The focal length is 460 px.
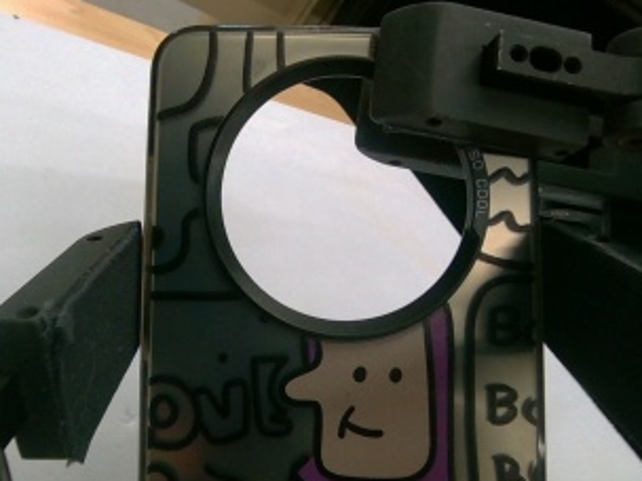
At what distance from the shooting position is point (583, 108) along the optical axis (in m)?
0.09

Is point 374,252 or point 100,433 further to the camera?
point 374,252

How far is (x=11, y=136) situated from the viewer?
0.664 feet

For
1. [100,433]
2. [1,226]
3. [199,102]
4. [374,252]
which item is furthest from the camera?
[374,252]

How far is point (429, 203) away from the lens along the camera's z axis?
1.680ft

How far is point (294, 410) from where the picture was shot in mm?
88

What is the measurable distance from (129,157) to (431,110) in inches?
8.13

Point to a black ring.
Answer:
(338,328)

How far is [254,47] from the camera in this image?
0.09 meters

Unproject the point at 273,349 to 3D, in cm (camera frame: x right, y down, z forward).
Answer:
(-0.9, 2.1, 8.9)

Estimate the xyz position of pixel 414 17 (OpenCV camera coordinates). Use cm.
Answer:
(1.8, -4.2, 8.8)

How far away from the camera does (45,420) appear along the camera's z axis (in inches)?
2.41

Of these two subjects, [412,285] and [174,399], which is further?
[412,285]

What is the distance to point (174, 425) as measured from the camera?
0.283 ft

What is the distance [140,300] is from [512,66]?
0.08m

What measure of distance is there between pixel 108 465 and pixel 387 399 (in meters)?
0.10

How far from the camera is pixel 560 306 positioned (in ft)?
0.29

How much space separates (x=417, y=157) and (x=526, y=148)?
23mm

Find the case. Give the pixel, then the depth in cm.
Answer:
(203, 410), 8.7 cm
